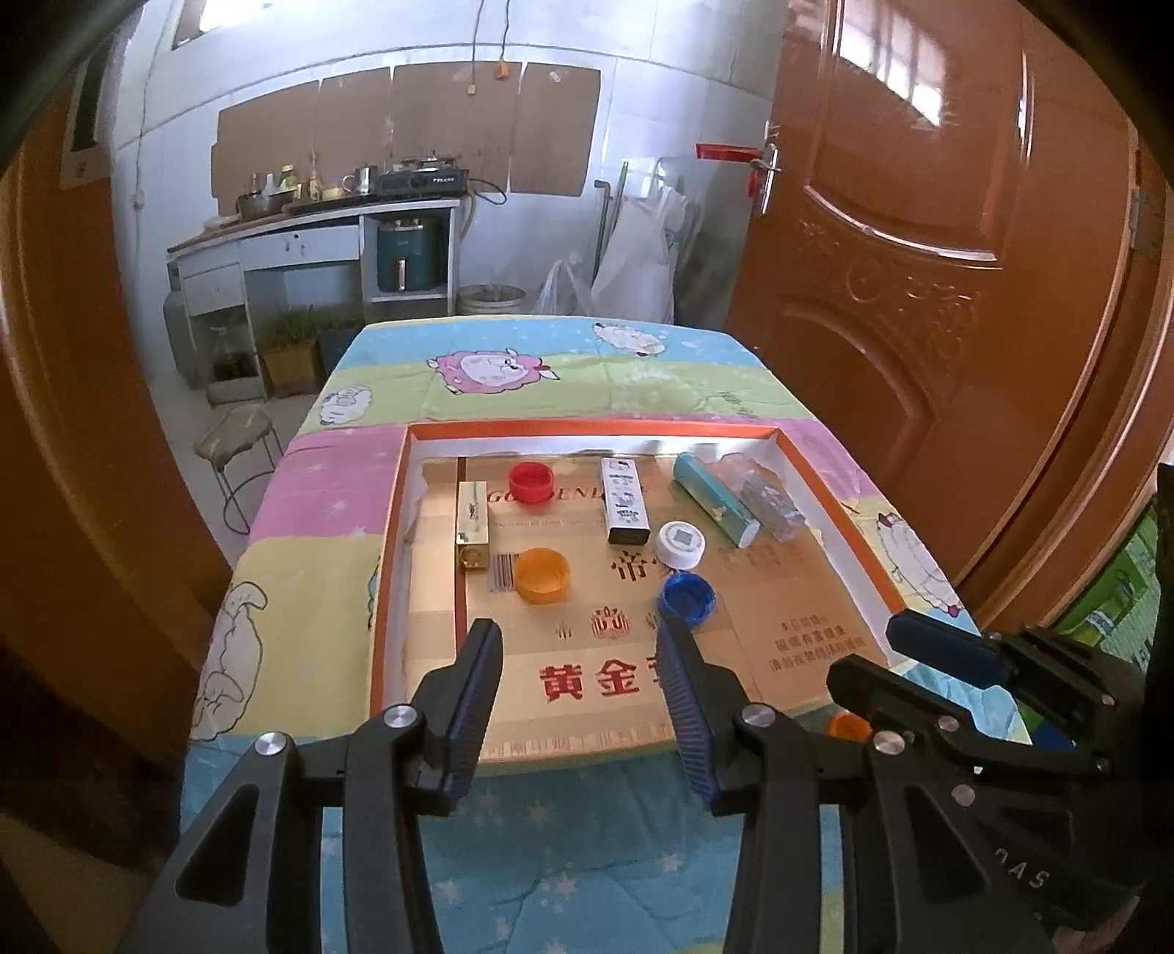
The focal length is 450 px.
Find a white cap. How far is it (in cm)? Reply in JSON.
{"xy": [679, 541], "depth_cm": 26.7}
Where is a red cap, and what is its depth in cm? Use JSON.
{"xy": [532, 481], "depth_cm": 30.4}
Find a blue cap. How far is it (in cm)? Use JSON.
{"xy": [687, 597], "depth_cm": 24.5}
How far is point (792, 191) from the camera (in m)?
0.702
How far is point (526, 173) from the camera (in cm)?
154.2
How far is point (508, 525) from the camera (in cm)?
27.9
